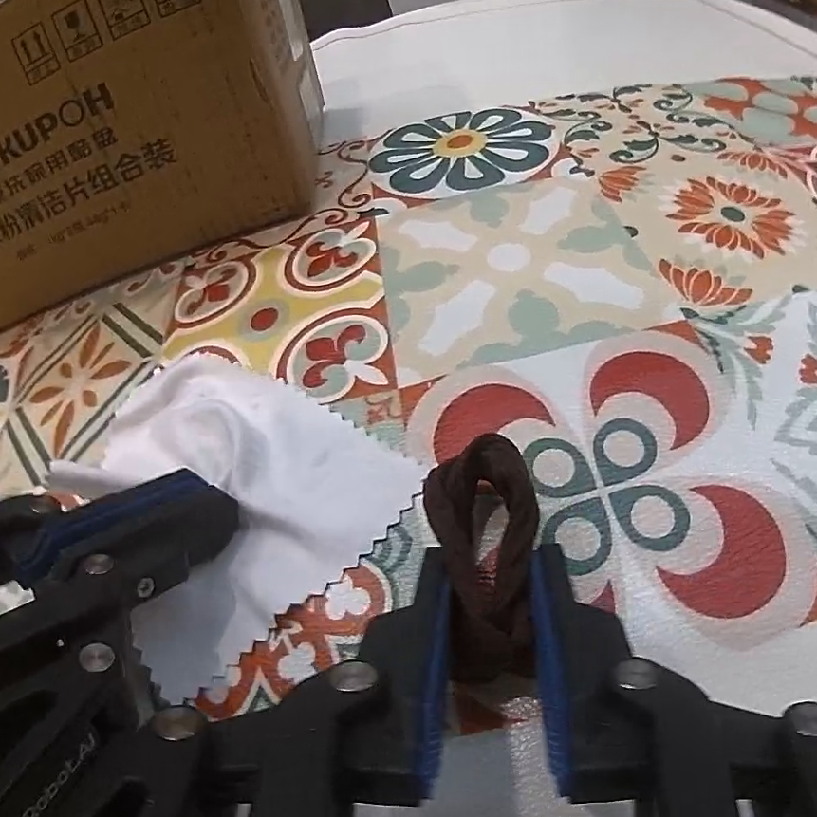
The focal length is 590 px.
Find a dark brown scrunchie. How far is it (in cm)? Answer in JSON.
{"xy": [489, 623], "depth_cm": 11.0}
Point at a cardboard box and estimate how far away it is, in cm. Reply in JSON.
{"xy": [130, 113], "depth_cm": 17.8}
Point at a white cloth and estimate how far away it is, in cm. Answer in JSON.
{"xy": [320, 491], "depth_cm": 15.0}
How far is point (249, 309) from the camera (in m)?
0.21
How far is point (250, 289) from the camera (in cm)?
21.4
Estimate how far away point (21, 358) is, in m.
0.22
